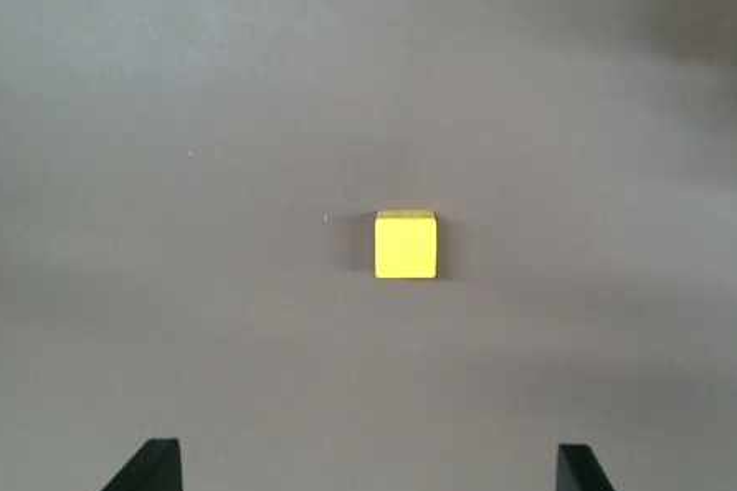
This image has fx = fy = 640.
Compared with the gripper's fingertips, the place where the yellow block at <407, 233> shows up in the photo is higher.
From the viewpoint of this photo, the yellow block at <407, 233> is 0.52 meters away.
